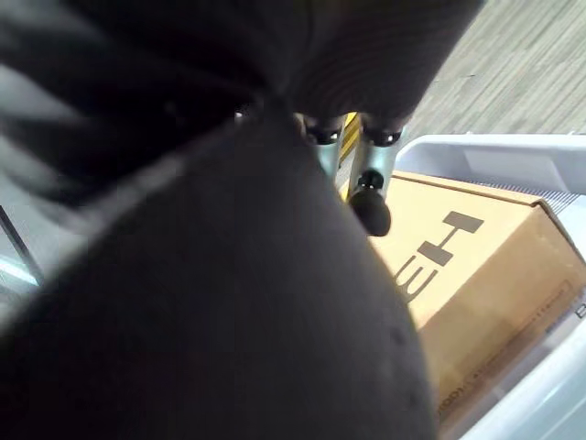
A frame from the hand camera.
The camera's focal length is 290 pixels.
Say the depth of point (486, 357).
~270 mm.
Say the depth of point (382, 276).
~66 mm.
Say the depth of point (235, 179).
~57 mm.
